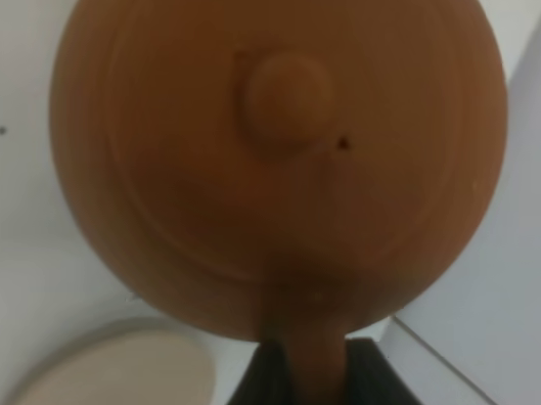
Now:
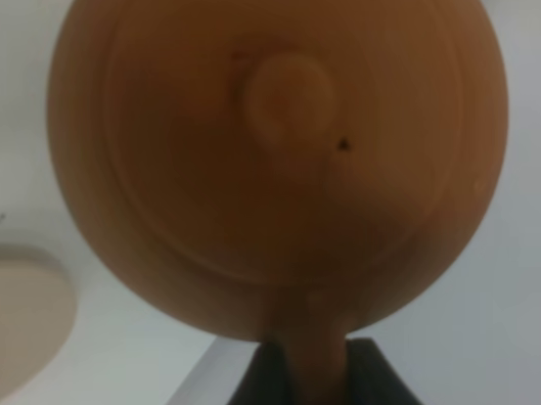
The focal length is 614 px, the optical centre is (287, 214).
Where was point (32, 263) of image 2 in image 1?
[167, 331]
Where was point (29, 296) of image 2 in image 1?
[168, 362]
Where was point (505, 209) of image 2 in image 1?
out of view
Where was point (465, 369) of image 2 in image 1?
out of view
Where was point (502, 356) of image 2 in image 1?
out of view
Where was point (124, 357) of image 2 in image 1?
out of view
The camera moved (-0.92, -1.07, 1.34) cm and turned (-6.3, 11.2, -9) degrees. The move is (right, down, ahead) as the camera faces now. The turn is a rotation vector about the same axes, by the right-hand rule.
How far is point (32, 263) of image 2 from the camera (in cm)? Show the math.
In image 1: (167, 331)
Lens distortion: small
Corrected for the turn = (167, 331) rotated by (6.3, -11.2, 9) degrees = (26, 237)
Disparity in y = 237 − 263 = -26 px
Pixels from centre = 237 − 214 = 23 px
Depth = (focal length × move down − pixels from centre × move ahead) / disparity = (614 × (-1.07) − 23 × 1.34) / (-26) = (-656.98 − 30.82) / (-26) = -687.8 / (-26) = 26.5 cm
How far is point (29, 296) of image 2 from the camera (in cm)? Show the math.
In image 1: (168, 362)
Lens distortion: small
Corrected for the turn = (168, 362) rotated by (6.3, -11.2, 9) degrees = (23, 268)
Disparity in y = 268 − 296 = -28 px
Pixels from centre = 268 − 214 = 54 px
Depth = (focal length × move down − pixels from centre × move ahead) / disparity = (614 × (-1.07) − 54 × 1.34) / (-28) = (-656.98 − 72.36) / (-28) = -729.34 / (-28) = 26.0 cm
